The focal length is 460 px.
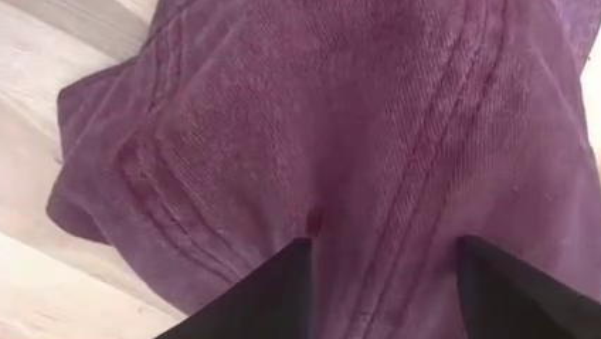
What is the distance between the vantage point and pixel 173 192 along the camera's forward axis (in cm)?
11.3

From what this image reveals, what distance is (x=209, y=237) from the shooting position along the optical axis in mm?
116

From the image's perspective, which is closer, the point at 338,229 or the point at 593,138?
the point at 338,229

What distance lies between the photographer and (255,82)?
0.110 m

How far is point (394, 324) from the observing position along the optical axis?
110mm

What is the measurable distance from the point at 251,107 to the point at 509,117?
60 mm

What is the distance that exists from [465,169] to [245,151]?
0.051 meters

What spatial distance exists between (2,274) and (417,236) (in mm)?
161

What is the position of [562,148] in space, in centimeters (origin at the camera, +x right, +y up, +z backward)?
(6.3, 0.5, -10.4)

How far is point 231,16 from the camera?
0.116m

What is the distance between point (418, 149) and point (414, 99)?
0.011 metres

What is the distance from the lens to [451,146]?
3.98 inches

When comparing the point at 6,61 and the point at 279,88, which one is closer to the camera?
the point at 279,88

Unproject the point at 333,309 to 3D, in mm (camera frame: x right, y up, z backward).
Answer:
(8, -35, -113)

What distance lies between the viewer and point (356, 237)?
10.8 cm

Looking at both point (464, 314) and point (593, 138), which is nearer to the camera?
point (464, 314)

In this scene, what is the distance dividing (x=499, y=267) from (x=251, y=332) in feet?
0.163

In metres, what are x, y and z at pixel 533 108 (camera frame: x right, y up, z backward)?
(0.054, 0.014, -0.101)

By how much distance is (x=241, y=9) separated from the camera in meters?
0.114

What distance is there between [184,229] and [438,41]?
0.074m

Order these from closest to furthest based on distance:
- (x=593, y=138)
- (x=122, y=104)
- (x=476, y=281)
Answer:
(x=476, y=281)
(x=122, y=104)
(x=593, y=138)

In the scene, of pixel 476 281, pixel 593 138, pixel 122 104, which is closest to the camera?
pixel 476 281

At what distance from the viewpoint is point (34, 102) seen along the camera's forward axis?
163 millimetres
